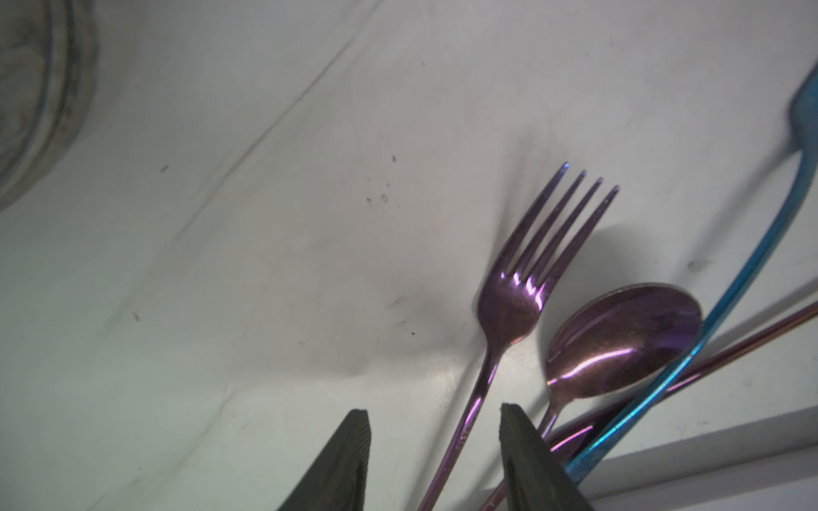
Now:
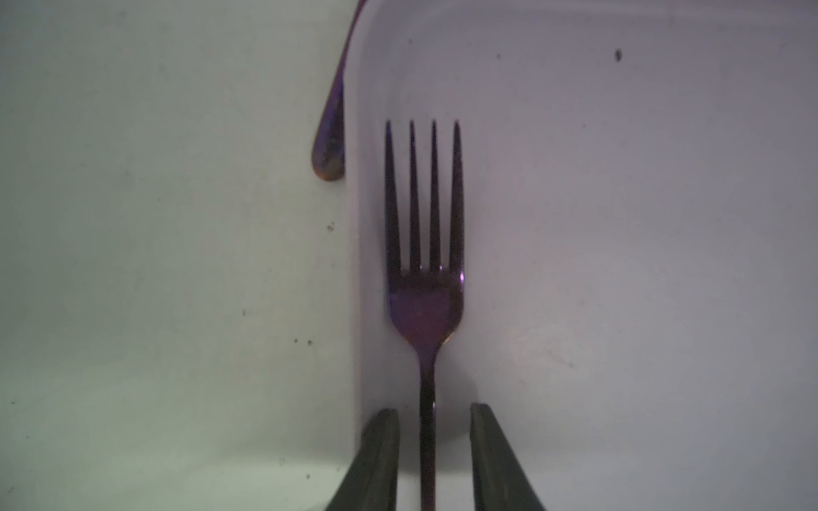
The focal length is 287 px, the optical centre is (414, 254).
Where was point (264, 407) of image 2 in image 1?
out of view
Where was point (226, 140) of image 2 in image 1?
out of view
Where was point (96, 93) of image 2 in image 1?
out of view
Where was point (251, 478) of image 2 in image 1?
out of view
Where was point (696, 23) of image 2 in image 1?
[633, 484]
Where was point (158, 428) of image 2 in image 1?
out of view
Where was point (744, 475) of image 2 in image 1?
out of view
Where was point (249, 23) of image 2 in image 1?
out of view
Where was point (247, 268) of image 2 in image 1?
out of view
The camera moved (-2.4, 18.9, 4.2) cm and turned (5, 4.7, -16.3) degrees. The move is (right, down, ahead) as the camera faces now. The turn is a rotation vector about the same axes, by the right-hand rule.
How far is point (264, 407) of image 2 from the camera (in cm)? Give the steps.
Same point in image 1: out of view, so can't triangulate
Depth by eye: about 9.6 cm
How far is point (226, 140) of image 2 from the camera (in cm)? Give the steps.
Same point in image 1: out of view, so can't triangulate
Depth by eye: about 8.2 cm
